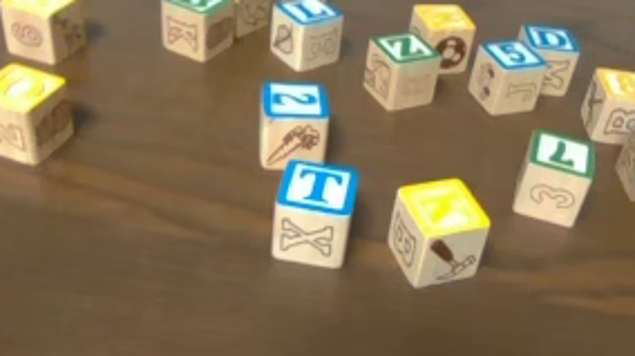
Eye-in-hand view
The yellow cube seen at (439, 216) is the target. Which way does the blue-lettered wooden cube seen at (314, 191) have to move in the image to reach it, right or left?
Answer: right
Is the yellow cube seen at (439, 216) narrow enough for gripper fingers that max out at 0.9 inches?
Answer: no
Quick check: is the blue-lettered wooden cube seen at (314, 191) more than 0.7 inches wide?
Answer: yes
